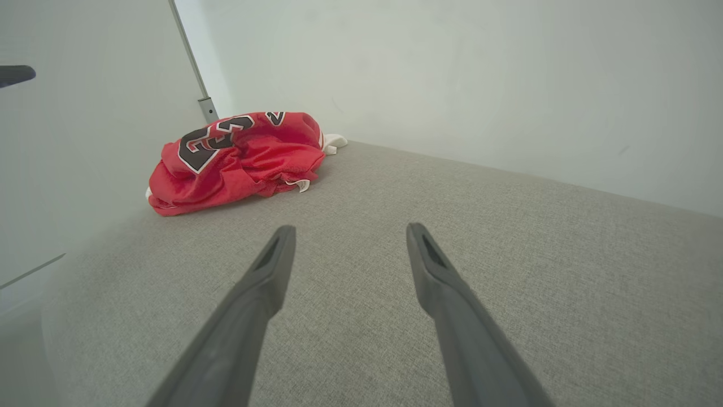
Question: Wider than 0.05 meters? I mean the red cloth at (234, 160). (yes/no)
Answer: yes

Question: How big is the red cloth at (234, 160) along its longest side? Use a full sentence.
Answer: The physical length of the red cloth at (234, 160) comes to roughly 0.232 meters.

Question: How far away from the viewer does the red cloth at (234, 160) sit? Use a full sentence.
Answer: The camera's distance to the red cloth at (234, 160) comes out to 0.343 meters.

